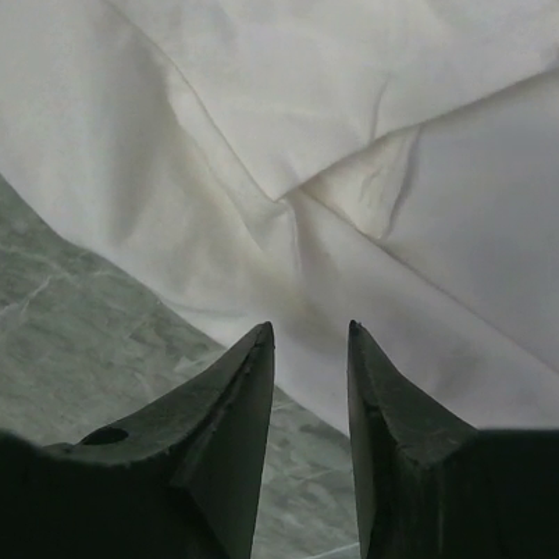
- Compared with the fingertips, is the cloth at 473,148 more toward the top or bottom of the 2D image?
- Top.
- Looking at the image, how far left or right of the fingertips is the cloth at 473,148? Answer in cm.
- 5 centimetres to the right.
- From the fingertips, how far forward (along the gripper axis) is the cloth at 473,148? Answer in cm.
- About 4 centimetres.
